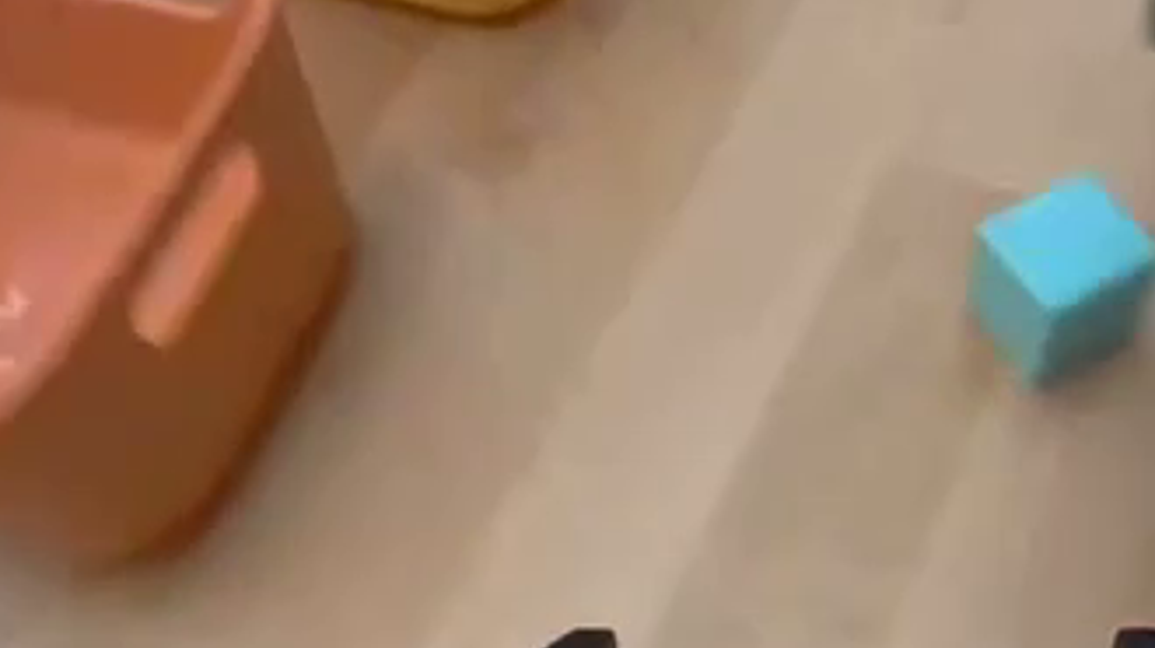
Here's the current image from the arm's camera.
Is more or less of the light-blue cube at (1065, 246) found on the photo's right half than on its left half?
more
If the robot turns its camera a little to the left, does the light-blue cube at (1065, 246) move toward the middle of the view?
no
